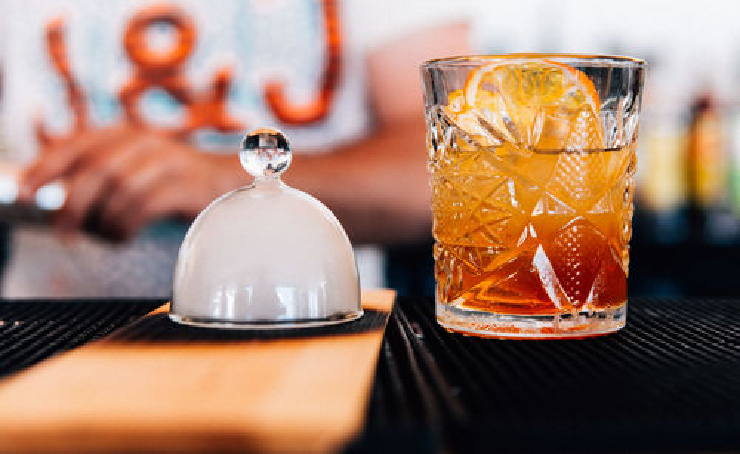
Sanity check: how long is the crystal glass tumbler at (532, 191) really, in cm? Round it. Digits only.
11
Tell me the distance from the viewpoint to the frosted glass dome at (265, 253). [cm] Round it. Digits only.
49
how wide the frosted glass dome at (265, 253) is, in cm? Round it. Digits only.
7
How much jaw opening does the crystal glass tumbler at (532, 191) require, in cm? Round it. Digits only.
8
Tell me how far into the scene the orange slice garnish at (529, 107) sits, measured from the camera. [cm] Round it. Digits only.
51
